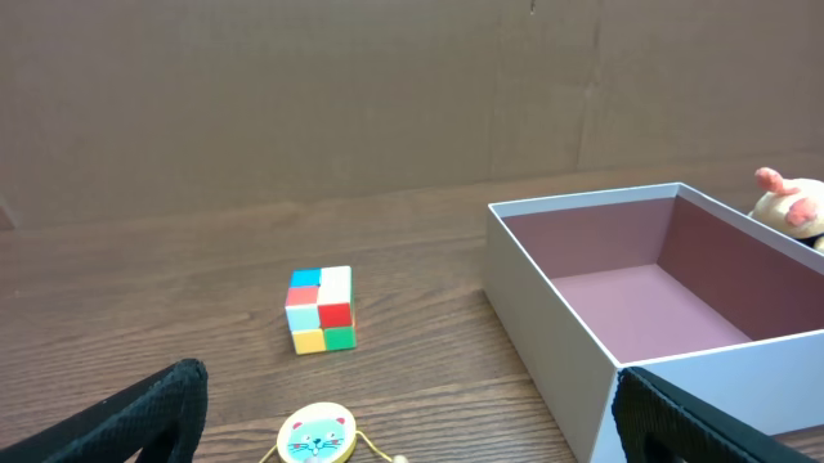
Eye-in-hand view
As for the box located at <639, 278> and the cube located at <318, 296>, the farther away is the box.
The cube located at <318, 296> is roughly 2.0 inches across.
